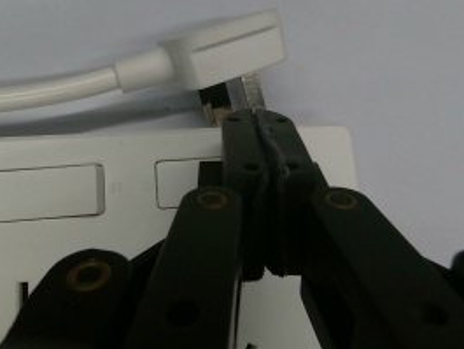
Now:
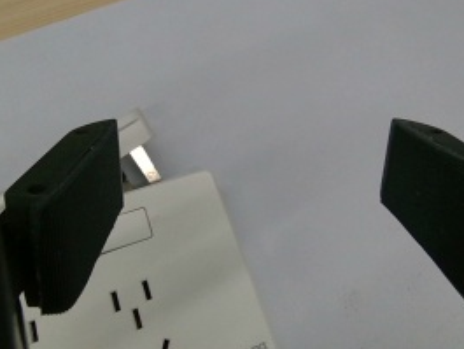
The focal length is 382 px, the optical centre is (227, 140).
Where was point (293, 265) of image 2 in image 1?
hidden
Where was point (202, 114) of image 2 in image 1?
[329, 44]
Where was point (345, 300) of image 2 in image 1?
hidden
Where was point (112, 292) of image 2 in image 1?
hidden
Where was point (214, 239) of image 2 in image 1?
hidden
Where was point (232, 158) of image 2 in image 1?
[354, 115]
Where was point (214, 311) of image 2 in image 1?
hidden
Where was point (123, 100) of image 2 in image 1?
out of view
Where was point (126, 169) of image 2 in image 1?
[230, 93]
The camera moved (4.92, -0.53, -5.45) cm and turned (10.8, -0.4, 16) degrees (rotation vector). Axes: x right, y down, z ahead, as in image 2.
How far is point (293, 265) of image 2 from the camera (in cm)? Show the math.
In image 1: hidden, so can't triangulate
Depth ≈ 18.8 cm
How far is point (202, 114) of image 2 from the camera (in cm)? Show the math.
In image 1: (329, 44)
Lens distortion: small
Corrected for the turn = (329, 44) rotated by (-10.8, 0.4, -16) degrees = (309, 93)
Parallax in x = 309 − 202 = 107 px
Pixels from centre = 309 − 227 = 82 px
Depth = (focal length × move right − pixels from centre × move ahead) / parallax = (382 × 4.92 − 82 × (-5.45)) / 107 = (1879.44 − (-446.9)) / 107 = 2326.34 / 107 = 21.7 cm
